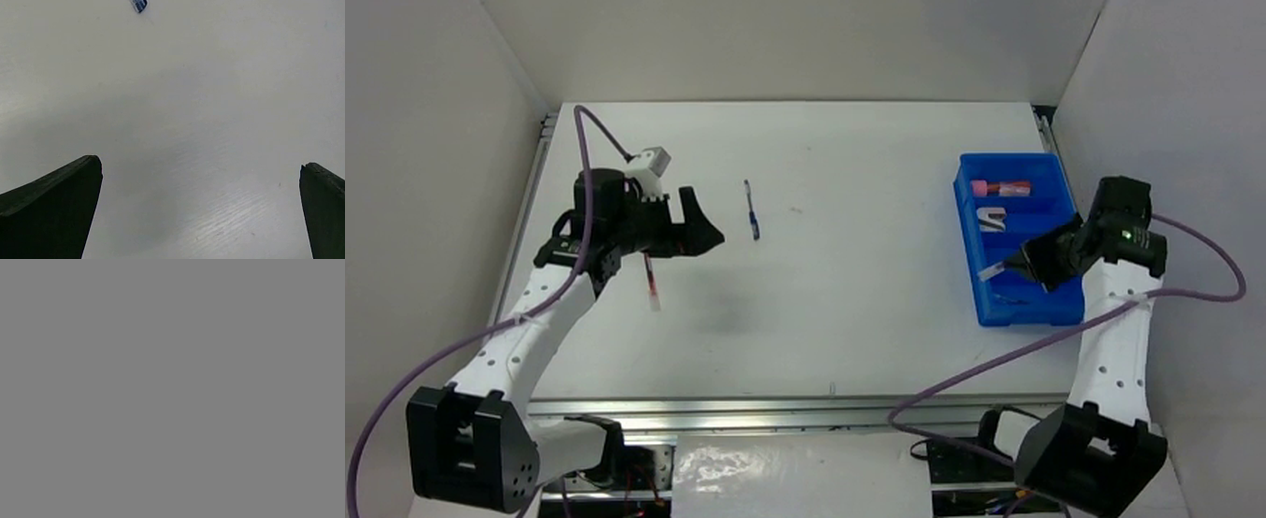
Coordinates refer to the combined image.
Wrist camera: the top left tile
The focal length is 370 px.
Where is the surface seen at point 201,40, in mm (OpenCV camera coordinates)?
(28, -85, 349)

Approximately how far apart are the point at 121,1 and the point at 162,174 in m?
0.155

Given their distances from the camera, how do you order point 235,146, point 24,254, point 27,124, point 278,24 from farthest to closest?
point 278,24 > point 235,146 > point 27,124 > point 24,254

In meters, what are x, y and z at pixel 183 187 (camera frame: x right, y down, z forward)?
(0.011, 0.053, 0.338)

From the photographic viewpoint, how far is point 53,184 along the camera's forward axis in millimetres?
114

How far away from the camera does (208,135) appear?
1.145 feet

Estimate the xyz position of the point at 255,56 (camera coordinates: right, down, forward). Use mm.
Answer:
(86, -75, 372)

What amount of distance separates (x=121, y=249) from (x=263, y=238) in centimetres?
14.6

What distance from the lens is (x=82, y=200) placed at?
0.136 m

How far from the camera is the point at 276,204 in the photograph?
14.82 inches

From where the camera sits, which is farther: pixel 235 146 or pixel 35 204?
pixel 235 146

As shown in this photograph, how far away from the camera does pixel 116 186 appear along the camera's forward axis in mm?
315

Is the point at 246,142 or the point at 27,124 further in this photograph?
the point at 246,142

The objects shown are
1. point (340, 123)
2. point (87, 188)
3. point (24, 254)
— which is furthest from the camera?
point (340, 123)

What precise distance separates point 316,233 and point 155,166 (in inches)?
8.54

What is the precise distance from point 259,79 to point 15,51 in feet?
0.734

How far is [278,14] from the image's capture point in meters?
0.385

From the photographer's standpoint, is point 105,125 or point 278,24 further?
point 278,24

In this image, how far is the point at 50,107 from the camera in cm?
29.8

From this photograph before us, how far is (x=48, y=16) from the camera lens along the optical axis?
0.982 ft

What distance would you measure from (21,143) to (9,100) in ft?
0.110

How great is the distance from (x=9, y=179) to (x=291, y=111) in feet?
0.905

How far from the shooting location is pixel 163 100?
0.333 metres
